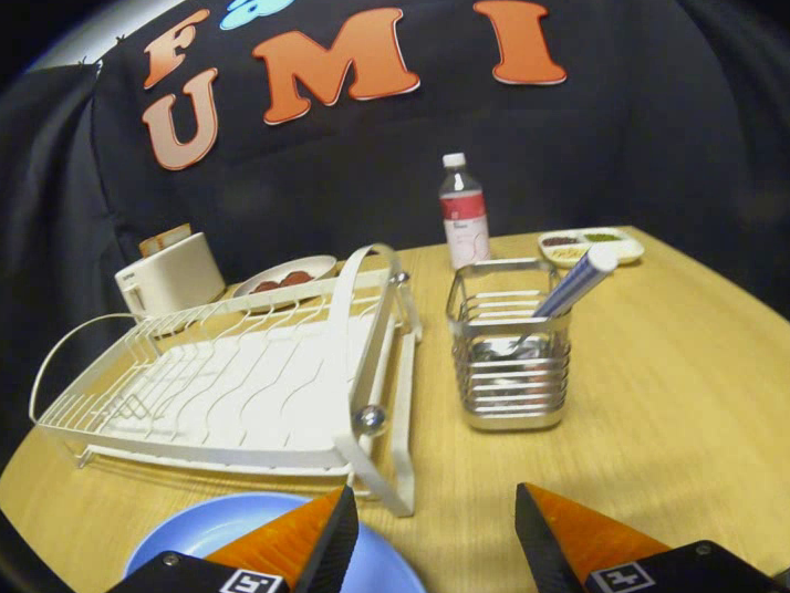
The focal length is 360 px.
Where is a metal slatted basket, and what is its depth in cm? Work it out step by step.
Position in the image: (510, 343)
Edges: (452, 347), (569, 341)
Size in pixels = √((569 − 452)² + (347 − 341)²) = 117 px
True size ≈ 6.6 cm
Distance from the camera = focal length × true size / size in pixels = 360 × 6.6 / 117 = 20.3 cm
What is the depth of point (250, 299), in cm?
37.1
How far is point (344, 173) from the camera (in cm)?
65.1
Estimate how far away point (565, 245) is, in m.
0.501
